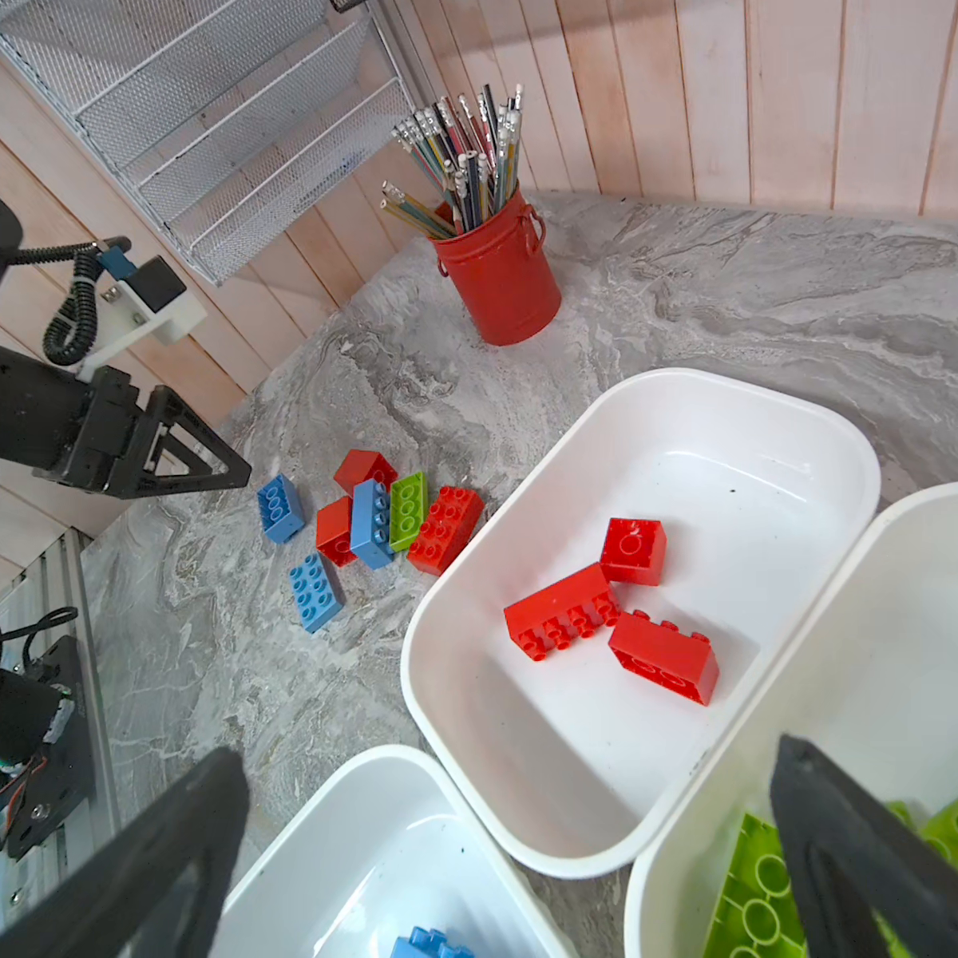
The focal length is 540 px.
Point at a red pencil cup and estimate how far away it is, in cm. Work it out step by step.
Position in the image: (492, 261)
Opposite edges: (479, 226), (542, 329)
Span in the image = √((542 − 479)² + (329 − 226)²) = 121 px
Physical span ≈ 11.0 cm
Distance from the camera = focal length × physical span / span in the image = 540 × 11.0 / 121 = 49.1 cm
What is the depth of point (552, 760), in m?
0.291
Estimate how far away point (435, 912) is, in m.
0.275
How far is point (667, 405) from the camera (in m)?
0.348
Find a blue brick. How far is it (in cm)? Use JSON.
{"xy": [317, 593], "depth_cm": 43.4}
